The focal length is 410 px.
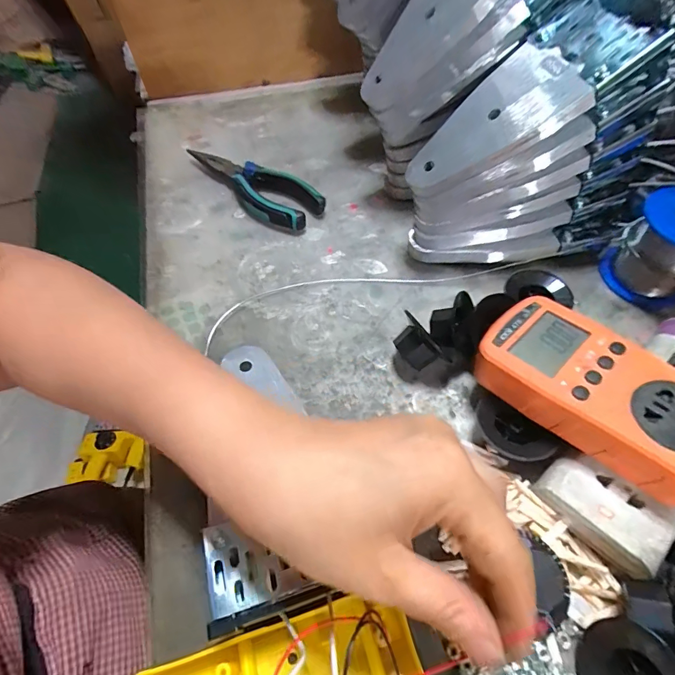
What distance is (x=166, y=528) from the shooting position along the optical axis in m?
0.241

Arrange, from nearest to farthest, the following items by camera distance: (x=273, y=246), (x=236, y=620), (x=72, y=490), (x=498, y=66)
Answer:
1. (x=236, y=620)
2. (x=498, y=66)
3. (x=273, y=246)
4. (x=72, y=490)

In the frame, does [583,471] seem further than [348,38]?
No

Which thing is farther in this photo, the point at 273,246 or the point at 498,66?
the point at 273,246

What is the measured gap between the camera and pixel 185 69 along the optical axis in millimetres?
549

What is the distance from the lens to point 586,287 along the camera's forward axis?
33.9 cm

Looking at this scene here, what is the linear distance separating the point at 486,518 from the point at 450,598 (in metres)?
0.034

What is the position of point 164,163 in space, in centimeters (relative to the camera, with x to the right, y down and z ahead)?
(-18.1, -18.3, 43.2)

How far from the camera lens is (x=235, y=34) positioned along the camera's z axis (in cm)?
48.6

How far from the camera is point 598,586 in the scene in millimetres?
219

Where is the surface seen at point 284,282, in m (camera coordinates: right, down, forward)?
(-0.044, -0.046, 0.340)

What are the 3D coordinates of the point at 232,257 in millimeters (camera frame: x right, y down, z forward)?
(-91, -70, 358)

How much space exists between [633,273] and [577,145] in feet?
0.408

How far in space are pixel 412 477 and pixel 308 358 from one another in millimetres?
170

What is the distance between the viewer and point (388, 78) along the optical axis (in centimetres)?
31.6

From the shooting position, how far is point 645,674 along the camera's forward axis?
186 mm

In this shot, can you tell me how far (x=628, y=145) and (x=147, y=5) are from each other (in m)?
0.466

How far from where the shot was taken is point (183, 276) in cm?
34.5

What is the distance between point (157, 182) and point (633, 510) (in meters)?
0.463

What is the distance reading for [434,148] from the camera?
298 mm

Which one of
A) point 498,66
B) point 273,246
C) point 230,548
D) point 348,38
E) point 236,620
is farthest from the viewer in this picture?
point 348,38

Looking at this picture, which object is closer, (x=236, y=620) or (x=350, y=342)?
(x=236, y=620)

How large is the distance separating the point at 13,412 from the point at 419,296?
132.6 cm
